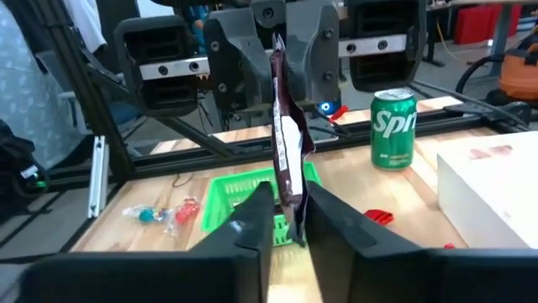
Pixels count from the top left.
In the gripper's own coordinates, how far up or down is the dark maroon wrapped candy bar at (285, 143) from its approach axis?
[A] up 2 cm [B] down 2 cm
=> [A] up 2 cm
